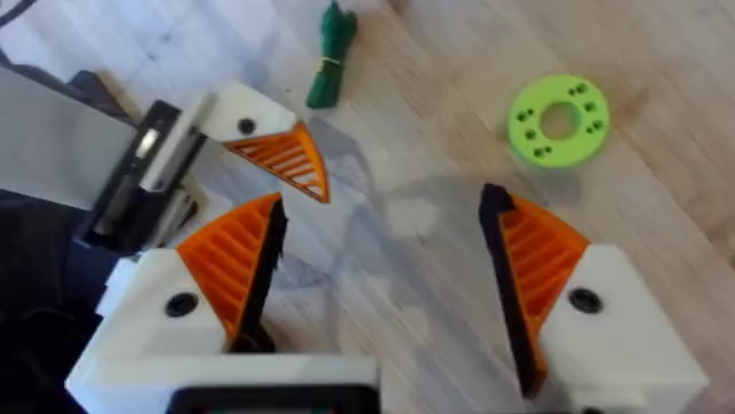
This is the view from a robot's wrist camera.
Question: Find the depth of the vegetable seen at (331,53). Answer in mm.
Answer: I'd say 412 millimeters.

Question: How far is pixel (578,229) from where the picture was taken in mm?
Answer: Depth: 416 millimeters.

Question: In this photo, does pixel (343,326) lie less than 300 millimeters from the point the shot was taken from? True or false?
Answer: False

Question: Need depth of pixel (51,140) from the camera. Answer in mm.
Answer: Roughly 219 millimeters.

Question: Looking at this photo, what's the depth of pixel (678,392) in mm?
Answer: Roughly 101 millimeters from the viewpoint.

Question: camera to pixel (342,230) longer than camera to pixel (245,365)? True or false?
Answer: True

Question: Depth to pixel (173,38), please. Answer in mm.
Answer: Its depth is about 455 millimeters.

